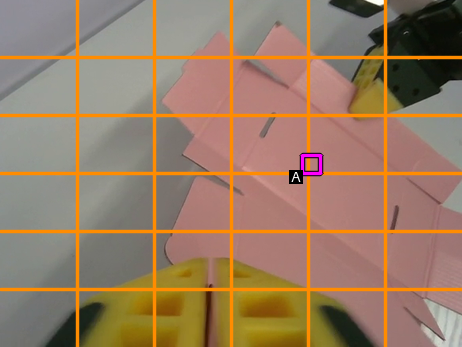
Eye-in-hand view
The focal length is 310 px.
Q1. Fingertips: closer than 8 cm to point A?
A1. nope

